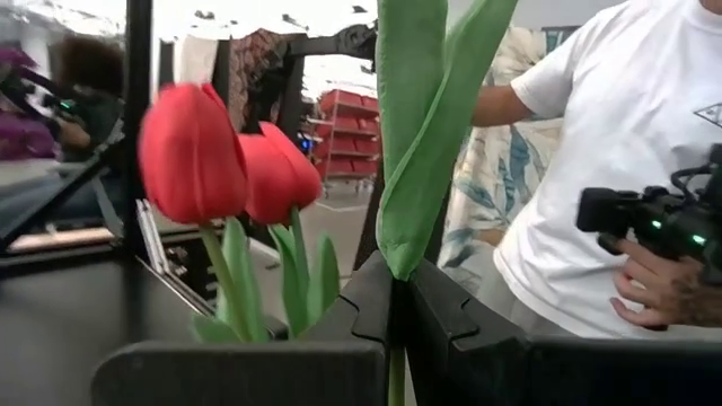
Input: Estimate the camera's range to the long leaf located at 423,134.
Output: It's 3.4in away.
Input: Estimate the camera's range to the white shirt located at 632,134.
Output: It's 23.2in away.
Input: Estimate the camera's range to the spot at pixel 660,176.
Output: It's 21.9in away.
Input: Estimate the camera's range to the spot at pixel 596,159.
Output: It's 24.6in away.
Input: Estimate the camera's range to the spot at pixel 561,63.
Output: It's 28.1in away.
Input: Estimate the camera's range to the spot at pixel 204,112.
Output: It's 4.5in away.
